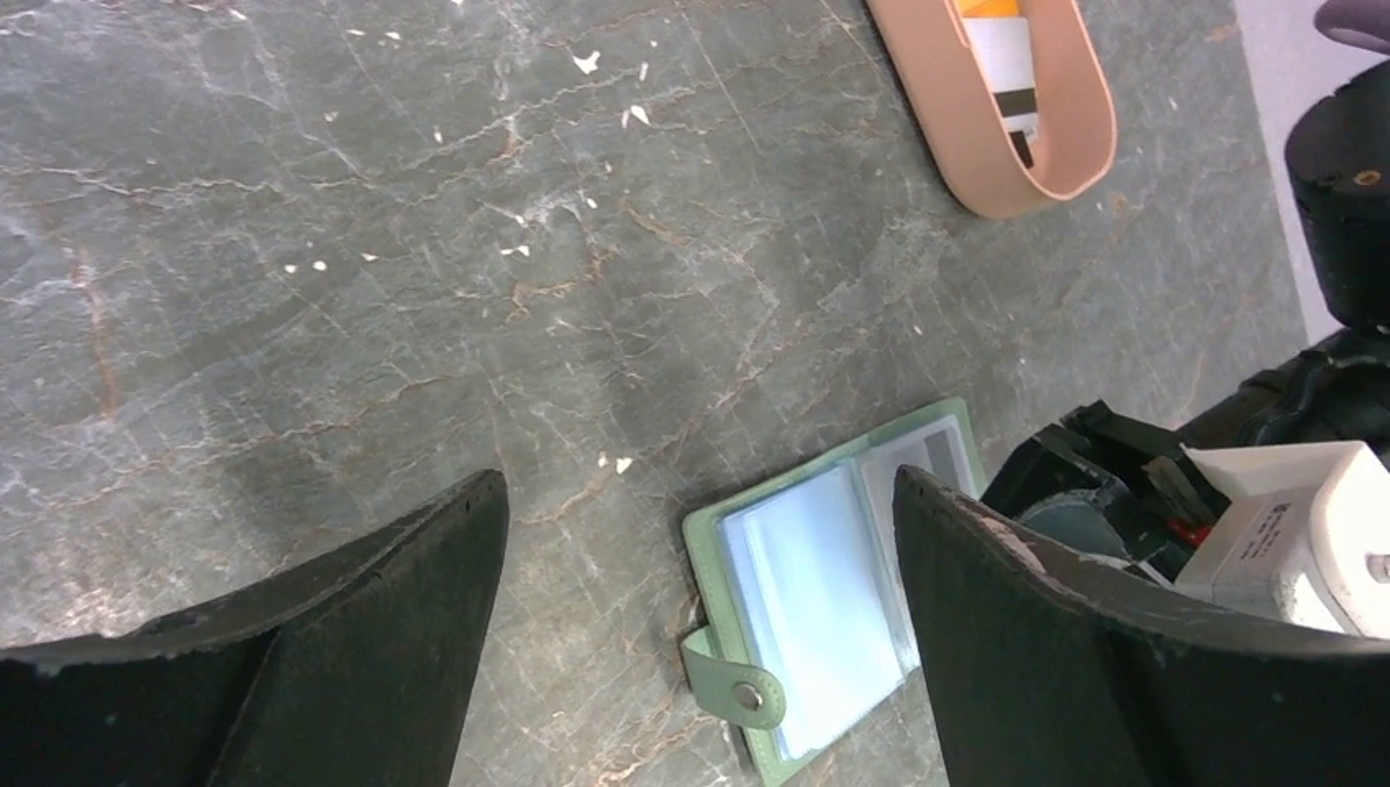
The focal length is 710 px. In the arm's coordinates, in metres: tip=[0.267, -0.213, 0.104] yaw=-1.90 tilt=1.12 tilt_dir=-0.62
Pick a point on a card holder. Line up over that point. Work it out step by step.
Card holder: pixel (804, 651)
Where the gripper would land: (548, 494)
Offset right in the image ≈ 0.092 m
Offset up in the image ≈ -0.056 m
Image right, in the arm's axes = (cos(yaw), sin(yaw)) = (cos(-1.90), sin(-1.90)) = (-0.323, -0.946)
Image up, in the arm's axes = (-sin(yaw), cos(yaw)) = (0.946, -0.323)
Move = offset right × image right + offset up × image up = 0.092 × (-0.323, -0.946) + (-0.056) × (0.946, -0.323) = (-0.083, -0.069) m
Goal = tip + move = (0.267, -0.213) + (-0.083, -0.069) = (0.184, -0.282) m
Distance to move = √((-0.083)² + (-0.069)²) = 0.108 m
Already lined up (within 0.02 m)? 0.108 ≥ 0.02, so no
